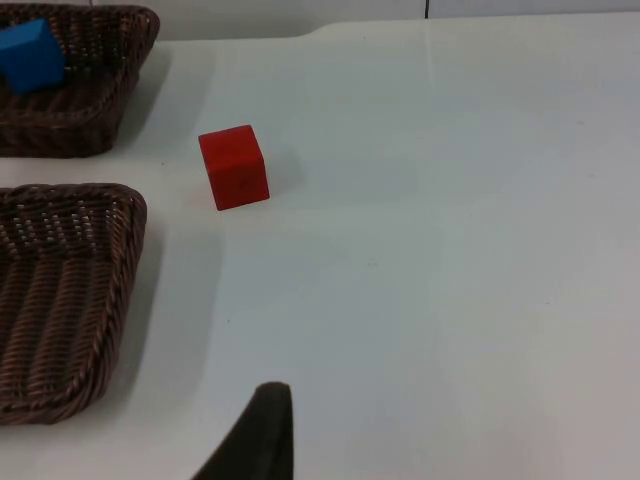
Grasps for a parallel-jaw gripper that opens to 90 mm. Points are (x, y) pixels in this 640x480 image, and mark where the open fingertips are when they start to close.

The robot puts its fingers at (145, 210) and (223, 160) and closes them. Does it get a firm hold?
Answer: No

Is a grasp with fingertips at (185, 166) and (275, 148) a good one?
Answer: Yes

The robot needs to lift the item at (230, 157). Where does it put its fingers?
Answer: [[196, 181], [273, 163]]

